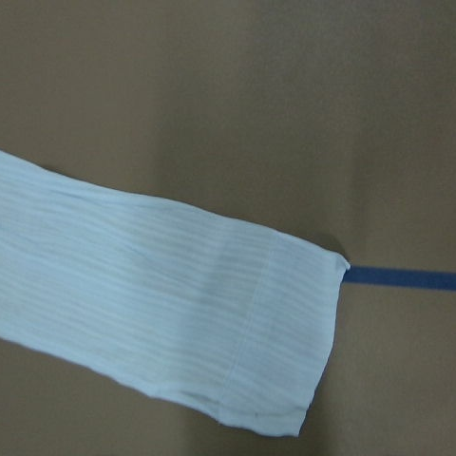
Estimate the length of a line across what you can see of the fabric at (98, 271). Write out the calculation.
True size ~ 12.0 cm
Opposite edges: (67, 359), (127, 194)
Size in the image = sqrt((127 - 67)**2 + (359 - 194)**2) = 176 px
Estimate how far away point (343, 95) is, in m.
0.244
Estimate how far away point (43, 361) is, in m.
0.303
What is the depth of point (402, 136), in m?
0.240
